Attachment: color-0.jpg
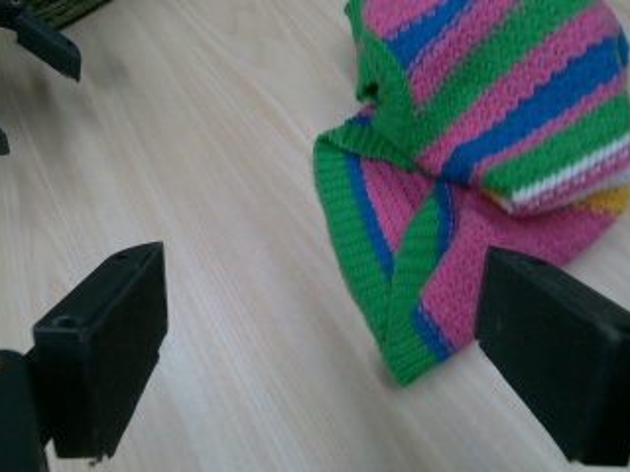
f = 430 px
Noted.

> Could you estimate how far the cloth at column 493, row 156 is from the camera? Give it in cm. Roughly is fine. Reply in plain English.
I'd say 17 cm.
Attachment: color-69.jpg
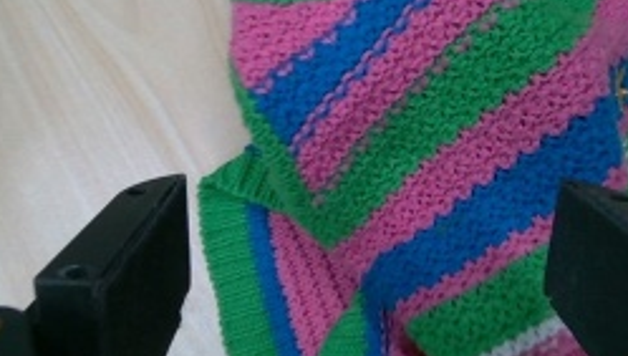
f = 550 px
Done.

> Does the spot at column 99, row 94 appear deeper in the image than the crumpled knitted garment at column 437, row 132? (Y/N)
Y.
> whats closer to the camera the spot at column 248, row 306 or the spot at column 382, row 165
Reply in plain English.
Closer: the spot at column 382, row 165
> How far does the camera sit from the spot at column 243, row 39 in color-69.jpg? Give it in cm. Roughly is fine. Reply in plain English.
Approximately 14 cm.
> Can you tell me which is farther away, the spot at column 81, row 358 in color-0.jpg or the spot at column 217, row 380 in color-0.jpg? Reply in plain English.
The spot at column 217, row 380 in color-0.jpg is deeper.
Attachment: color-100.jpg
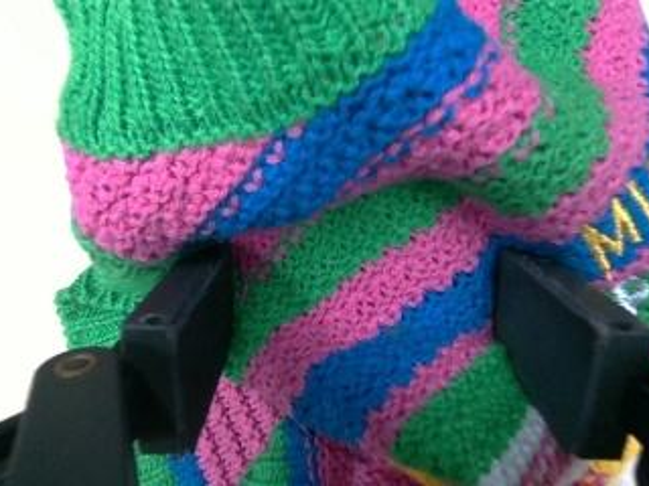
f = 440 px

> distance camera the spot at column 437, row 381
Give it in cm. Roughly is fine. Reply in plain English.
It's about 8 cm away.
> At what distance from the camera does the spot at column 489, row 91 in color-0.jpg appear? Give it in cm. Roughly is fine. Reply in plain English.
Depth: 18 cm.
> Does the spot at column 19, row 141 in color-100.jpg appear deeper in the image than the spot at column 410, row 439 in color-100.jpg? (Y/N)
Y.
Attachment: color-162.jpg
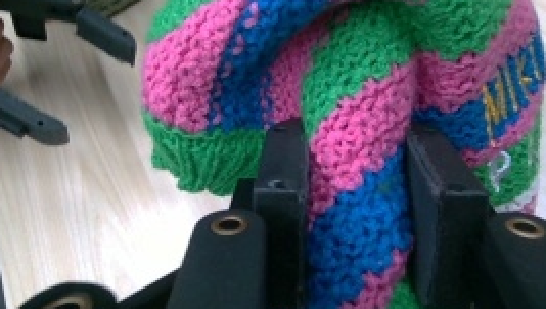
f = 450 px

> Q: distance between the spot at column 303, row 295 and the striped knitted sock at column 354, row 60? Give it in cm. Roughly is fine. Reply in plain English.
Around 5 cm, point to point.
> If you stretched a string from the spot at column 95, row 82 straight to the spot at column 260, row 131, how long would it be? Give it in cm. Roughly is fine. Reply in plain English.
28 cm
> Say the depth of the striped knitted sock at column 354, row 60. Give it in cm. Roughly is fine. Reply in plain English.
8 cm.
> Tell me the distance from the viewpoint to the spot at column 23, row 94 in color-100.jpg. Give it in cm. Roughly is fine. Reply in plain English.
13 cm, roughly.
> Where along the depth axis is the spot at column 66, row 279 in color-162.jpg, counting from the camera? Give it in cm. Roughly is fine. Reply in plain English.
The spot at column 66, row 279 in color-162.jpg sits about 28 cm away.
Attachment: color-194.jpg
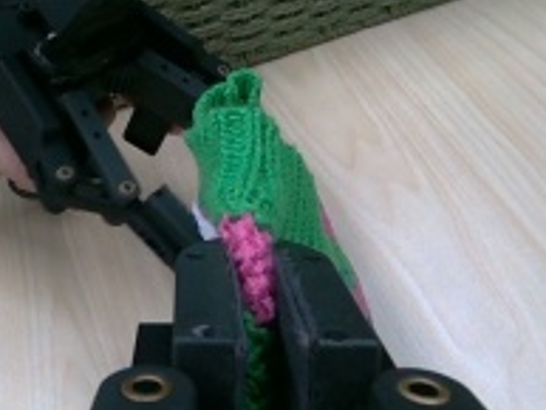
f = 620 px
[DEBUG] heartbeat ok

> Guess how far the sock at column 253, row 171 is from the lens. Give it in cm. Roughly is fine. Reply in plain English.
14 cm from the camera.
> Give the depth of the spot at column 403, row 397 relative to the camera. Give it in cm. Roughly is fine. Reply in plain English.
The spot at column 403, row 397 sits about 7 cm away.
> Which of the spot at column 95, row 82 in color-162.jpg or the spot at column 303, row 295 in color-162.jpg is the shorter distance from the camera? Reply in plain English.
The spot at column 303, row 295 in color-162.jpg is closer.
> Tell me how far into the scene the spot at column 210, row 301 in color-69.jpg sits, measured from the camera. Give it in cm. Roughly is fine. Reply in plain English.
It's roughly 18 cm from the lens.
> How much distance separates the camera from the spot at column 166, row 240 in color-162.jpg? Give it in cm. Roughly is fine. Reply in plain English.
It's about 27 cm away.
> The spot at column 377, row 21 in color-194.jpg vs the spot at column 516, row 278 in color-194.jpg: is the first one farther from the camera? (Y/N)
Y.
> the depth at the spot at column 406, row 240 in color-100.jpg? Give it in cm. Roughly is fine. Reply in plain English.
Depth: 8 cm.
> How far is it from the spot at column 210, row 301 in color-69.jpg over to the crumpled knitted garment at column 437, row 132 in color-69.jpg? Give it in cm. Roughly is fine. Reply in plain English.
About 10 cm.
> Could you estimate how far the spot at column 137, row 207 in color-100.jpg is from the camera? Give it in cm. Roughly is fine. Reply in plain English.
I'd estimate 7 cm.
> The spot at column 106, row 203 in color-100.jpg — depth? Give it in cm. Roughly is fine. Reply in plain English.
The depth is 7 cm.
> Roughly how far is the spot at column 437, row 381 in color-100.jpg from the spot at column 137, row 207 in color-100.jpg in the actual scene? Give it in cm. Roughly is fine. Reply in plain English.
Roughly 6 cm in a straight line.
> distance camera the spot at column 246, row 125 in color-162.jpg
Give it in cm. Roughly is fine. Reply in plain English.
The depth is 10 cm.
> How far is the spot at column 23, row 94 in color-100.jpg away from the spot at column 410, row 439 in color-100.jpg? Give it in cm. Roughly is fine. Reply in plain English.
Somewhere around 14 cm.
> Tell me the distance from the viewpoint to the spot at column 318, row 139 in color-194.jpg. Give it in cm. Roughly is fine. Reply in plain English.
That's 35 cm.
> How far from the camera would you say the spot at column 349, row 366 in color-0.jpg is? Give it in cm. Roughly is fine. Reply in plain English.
Close to 18 cm.
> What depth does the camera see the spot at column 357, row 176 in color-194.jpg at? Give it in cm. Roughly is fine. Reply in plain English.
Depth: 33 cm.
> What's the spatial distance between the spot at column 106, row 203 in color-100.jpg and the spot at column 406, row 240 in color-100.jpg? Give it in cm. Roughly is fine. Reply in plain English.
approx 5 cm
